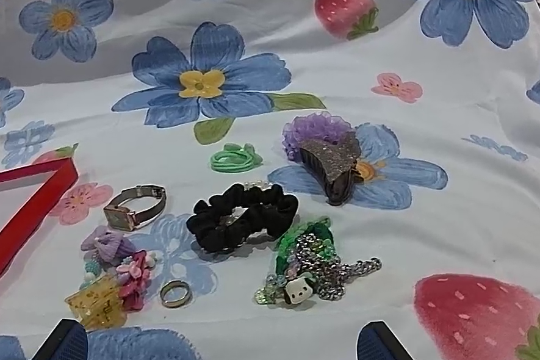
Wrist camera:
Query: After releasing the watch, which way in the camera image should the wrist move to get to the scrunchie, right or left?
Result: right
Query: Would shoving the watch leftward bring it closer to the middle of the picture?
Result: no
